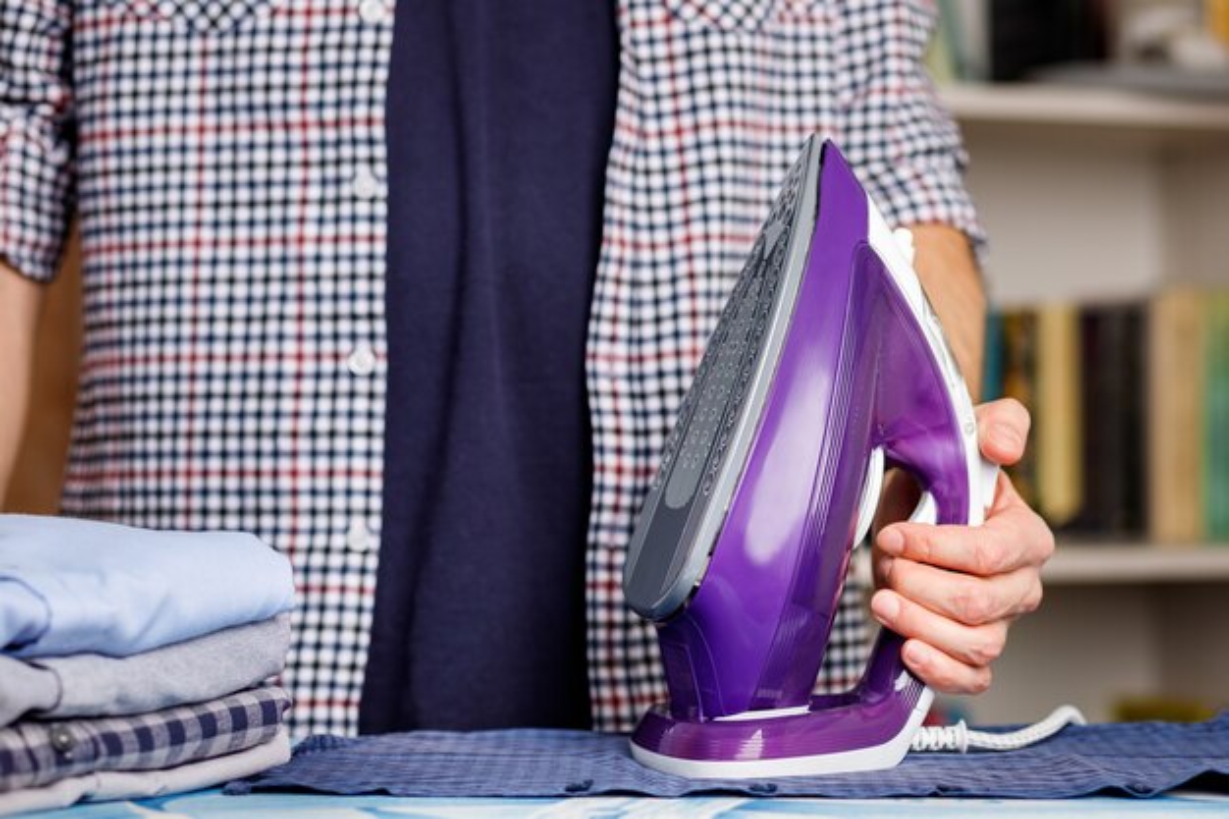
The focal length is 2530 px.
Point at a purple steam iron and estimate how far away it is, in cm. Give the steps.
Location: (800, 491)
Edges: (741, 774), (841, 156)
Size in the image = √((841 − 741)² + (774 − 156)²) = 626 px
Physical size ≈ 27.5 cm
Depth = focal length × physical size / size in the image = 2530 × 27.5 / 626 = 111.1 cm
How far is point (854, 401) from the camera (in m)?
1.116
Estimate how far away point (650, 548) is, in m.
1.121
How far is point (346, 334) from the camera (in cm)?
139.2
